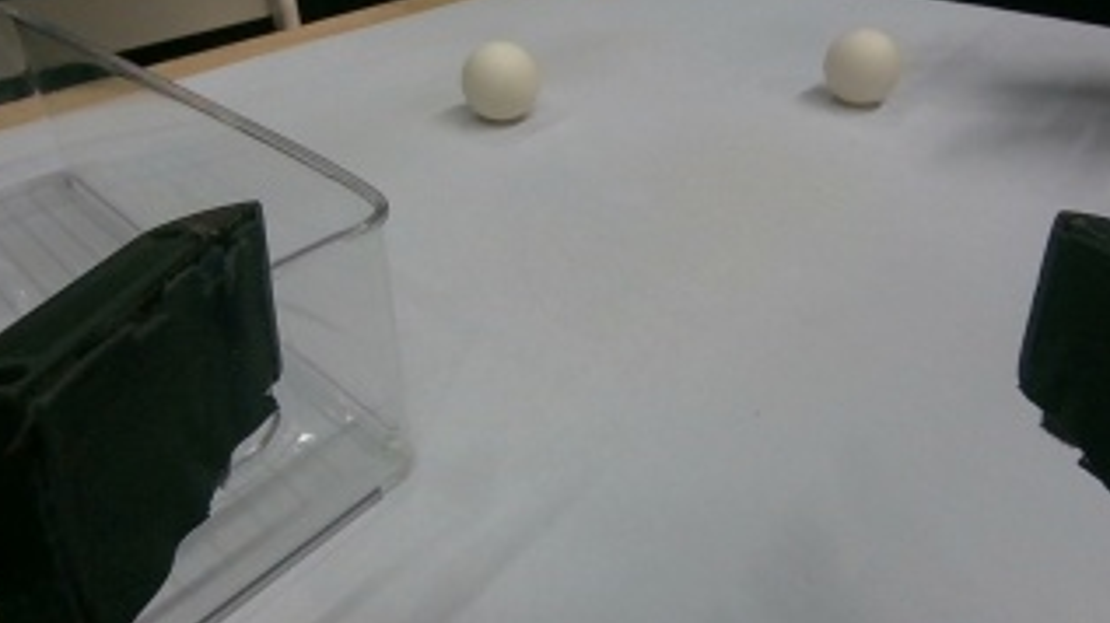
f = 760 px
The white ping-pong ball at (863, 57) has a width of 4.0 cm.
